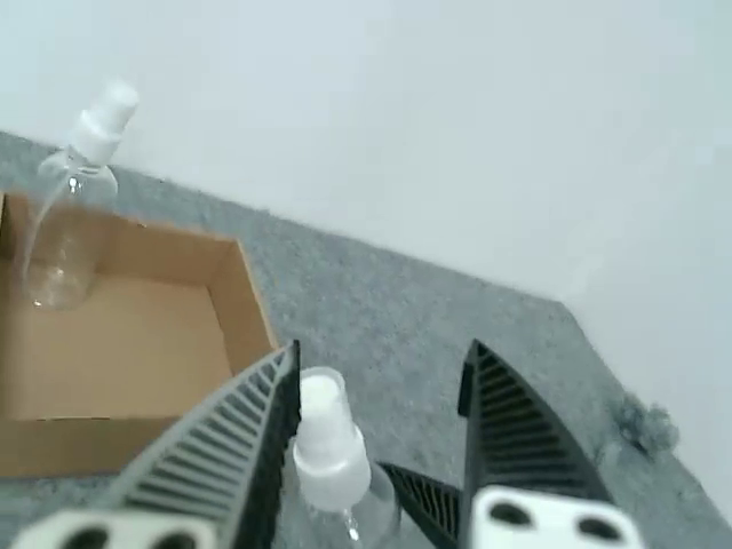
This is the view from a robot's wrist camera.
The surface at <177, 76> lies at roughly 51.1 centimeters from the camera.
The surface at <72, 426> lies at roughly 27.5 centimeters from the camera.
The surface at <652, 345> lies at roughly 76.2 centimeters from the camera.
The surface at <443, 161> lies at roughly 68.4 centimeters from the camera.
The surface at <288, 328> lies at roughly 48.9 centimeters from the camera.
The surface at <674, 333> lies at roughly 74.0 centimeters from the camera.
